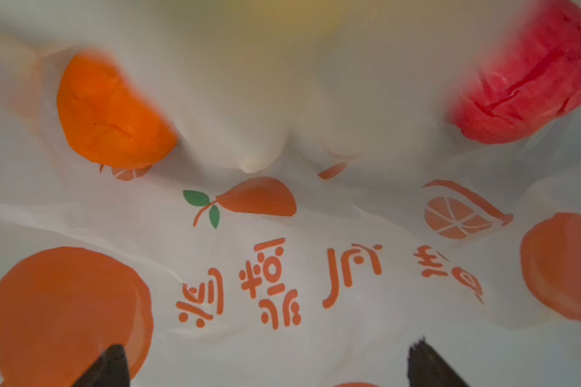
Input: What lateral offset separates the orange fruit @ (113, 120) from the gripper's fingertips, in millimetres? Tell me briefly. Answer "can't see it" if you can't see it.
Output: It's 85 mm to the left.
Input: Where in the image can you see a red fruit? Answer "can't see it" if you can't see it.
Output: (534, 73)
